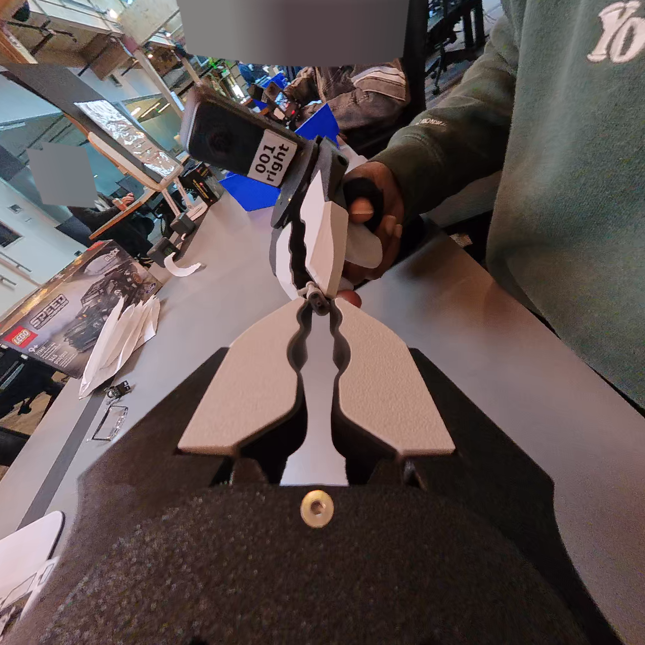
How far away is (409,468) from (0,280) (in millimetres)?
6124

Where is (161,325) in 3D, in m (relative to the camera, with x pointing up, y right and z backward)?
(-0.006, -0.315, -0.528)

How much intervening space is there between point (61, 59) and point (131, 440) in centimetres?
813.9

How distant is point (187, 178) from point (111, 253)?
0.631m

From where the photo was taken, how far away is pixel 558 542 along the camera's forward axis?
0.161ft

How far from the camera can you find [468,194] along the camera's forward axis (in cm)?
39.8

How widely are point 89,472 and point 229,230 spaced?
608 millimetres

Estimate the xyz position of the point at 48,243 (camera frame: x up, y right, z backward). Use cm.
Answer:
(135.9, -473.2, -466.8)

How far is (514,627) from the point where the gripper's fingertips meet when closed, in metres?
0.121

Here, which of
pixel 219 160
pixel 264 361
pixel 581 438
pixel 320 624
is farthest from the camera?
pixel 219 160

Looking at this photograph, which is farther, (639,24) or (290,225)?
(290,225)

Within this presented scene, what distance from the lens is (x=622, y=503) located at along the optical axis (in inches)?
4.93

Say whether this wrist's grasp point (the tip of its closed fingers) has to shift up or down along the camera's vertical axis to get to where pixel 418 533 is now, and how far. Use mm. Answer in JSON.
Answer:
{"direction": "down", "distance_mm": 45}

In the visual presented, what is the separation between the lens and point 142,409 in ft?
1.214

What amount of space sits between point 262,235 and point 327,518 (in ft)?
1.937

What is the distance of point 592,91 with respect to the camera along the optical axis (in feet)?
0.390

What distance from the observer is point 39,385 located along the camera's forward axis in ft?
5.873

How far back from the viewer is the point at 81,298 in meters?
0.543

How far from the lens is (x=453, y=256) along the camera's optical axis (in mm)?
273

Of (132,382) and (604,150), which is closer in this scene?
(604,150)

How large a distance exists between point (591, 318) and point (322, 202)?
16.2cm

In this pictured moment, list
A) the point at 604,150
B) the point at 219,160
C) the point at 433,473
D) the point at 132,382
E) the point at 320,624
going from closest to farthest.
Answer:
the point at 320,624, the point at 433,473, the point at 604,150, the point at 219,160, the point at 132,382

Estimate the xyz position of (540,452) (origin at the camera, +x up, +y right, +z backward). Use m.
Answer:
(-0.072, 0.120, -0.150)

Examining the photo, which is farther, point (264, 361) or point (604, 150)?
point (604, 150)

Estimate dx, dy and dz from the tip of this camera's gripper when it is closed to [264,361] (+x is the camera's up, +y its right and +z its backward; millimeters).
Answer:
(-22, -18, 55)

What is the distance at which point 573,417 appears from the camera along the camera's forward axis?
0.152m

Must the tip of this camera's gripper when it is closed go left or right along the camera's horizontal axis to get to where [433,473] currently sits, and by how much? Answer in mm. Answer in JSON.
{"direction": "right", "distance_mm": 25}
